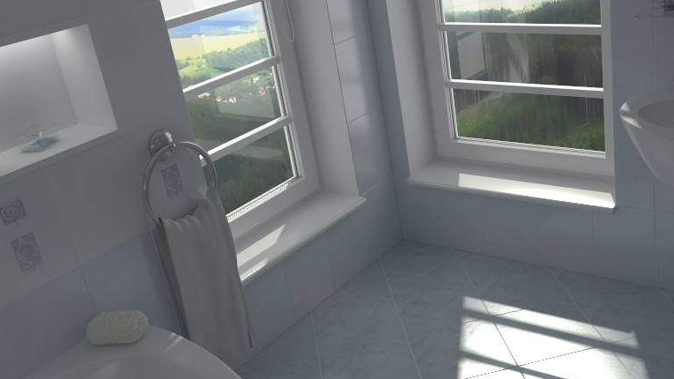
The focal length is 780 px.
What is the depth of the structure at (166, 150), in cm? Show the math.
Edge pixels: (161, 128), (161, 226)
Actual size ≈ 31.3 cm
Size in pixels = 226 - 128 = 98 px
Depth = focal length * actual size / size in pixels = 780 * 31.3 / 98 = 249.1 cm
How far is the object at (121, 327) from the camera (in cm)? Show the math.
Edge pixels: (86, 328), (147, 325)
Actual size ≈ 18.0 cm
Size in pixels = sqrt((147 - 86)^2 + (328 - 325)^2) = 61 px
Depth = focal length * actual size / size in pixels = 780 * 18.0 / 61 = 230.2 cm
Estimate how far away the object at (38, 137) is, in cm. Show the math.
Edge pixels: (16, 140), (56, 135)
Actual size ≈ 11.6 cm
Size in pixels = sqrt((56 - 16)^2 + (140 - 135)^2) = 40 px
Depth = focal length * actual size / size in pixels = 780 * 11.6 / 40 = 226.2 cm
